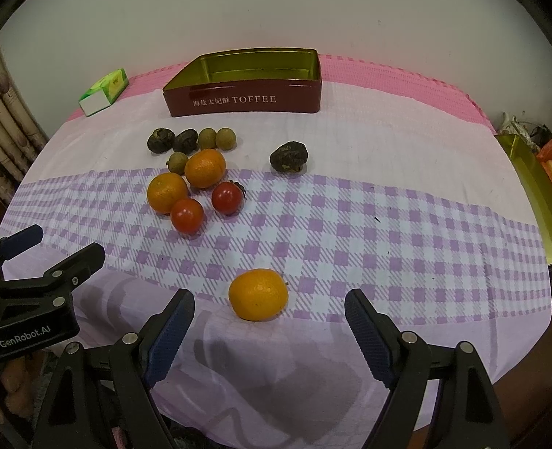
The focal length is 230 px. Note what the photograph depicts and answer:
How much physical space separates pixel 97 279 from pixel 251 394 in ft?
0.609

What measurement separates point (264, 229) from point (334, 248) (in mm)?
63

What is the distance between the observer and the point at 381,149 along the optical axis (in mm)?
252

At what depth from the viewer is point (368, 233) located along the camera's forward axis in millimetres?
197

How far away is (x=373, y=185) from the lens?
223 mm

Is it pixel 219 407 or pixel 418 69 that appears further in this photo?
pixel 418 69

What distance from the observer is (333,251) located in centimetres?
19.0

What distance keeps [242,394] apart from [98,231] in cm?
23.5

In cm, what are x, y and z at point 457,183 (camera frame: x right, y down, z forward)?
(24.4, -5.7, 22.8)

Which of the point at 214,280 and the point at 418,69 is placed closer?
the point at 214,280

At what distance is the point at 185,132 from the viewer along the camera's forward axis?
0.807 feet

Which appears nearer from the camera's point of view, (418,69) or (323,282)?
(323,282)

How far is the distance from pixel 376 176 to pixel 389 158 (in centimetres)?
4.3

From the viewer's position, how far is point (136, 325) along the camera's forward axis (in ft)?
0.507

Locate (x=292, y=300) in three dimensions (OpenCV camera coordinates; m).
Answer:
(0.013, 0.059, 0.170)

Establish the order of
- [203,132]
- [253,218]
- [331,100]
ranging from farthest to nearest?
[331,100] > [203,132] > [253,218]

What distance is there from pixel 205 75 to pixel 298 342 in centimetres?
49.7

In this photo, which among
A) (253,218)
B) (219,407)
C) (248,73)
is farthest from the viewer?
(248,73)

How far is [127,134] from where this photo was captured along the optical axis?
0.302 m

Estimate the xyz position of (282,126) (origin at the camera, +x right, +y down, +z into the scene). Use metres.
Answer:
(0.008, -0.126, 0.275)

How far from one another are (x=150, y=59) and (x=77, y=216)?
522 mm

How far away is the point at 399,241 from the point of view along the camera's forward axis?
192 mm

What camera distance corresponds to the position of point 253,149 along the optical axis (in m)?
0.253
